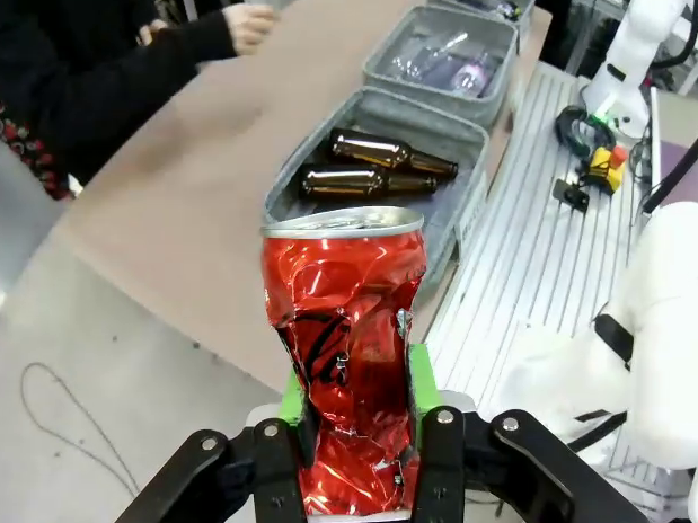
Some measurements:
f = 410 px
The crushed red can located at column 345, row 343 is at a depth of 12.4 cm.
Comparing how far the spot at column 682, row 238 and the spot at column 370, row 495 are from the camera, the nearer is the spot at column 370, row 495.
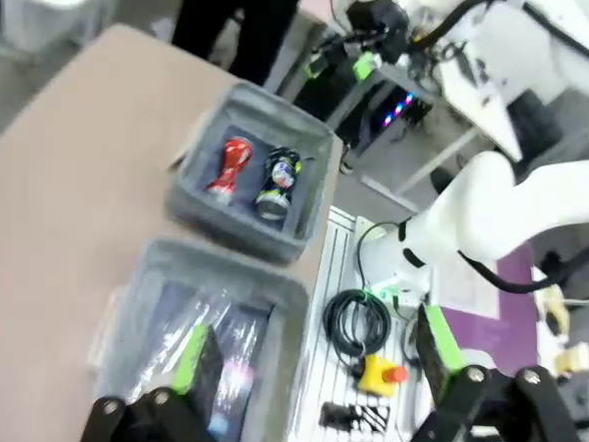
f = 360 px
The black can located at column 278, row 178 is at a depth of 61.9 cm.
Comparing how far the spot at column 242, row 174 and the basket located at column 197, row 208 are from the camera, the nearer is the basket located at column 197, row 208.
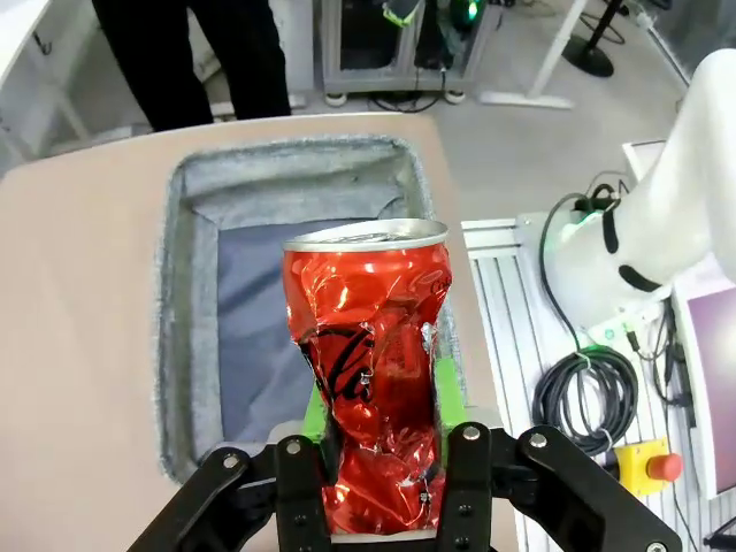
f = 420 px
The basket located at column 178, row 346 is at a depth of 31.3 cm.
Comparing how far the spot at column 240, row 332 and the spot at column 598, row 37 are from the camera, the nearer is the spot at column 240, row 332.
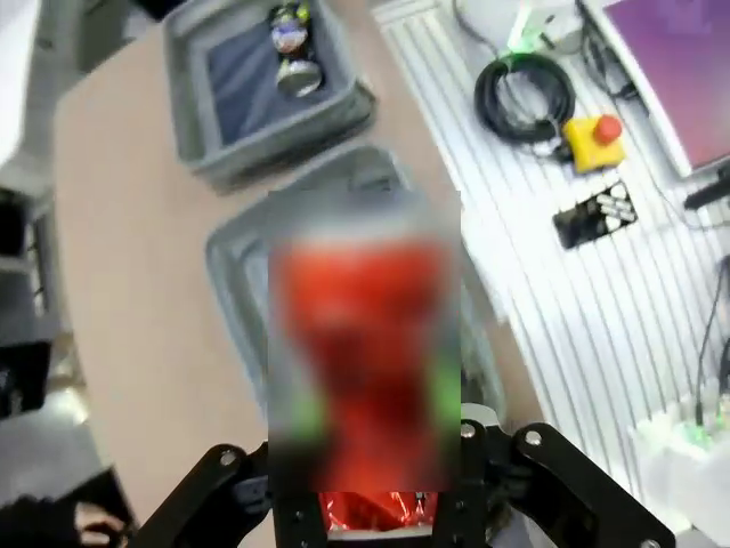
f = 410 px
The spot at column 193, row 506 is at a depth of 8.8 cm.
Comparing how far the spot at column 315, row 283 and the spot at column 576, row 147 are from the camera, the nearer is the spot at column 315, row 283.
